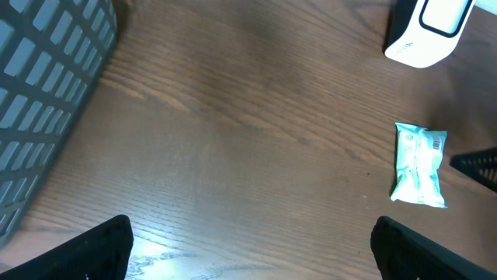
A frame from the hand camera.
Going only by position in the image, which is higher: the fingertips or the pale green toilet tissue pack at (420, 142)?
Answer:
The pale green toilet tissue pack at (420, 142)
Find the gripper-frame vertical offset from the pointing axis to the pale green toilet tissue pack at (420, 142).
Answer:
11.9 centimetres down
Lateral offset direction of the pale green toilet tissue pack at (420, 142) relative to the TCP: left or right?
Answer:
Right
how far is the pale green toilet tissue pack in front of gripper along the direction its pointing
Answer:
31.3 centimetres
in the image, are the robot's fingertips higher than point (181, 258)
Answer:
Yes
